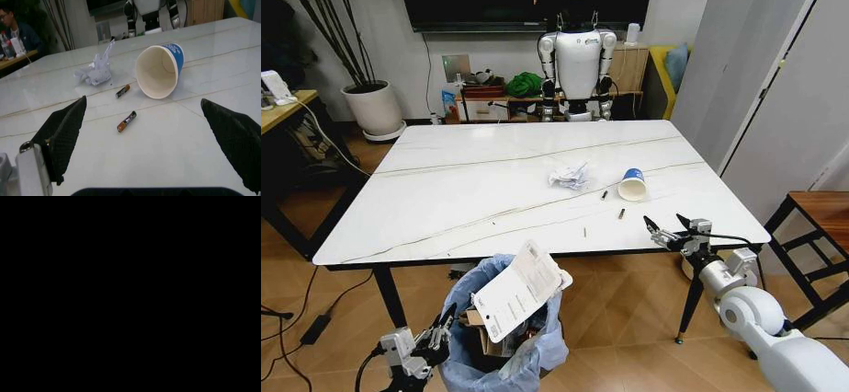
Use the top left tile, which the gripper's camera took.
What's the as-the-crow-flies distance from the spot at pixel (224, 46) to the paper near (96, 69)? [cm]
~39.6 cm
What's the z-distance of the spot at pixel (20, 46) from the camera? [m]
~1.618 m
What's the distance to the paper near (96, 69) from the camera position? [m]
~0.367 m
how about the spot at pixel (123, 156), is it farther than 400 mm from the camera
No
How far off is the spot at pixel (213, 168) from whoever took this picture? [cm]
~15.6 cm
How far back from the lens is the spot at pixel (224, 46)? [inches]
~16.1 in
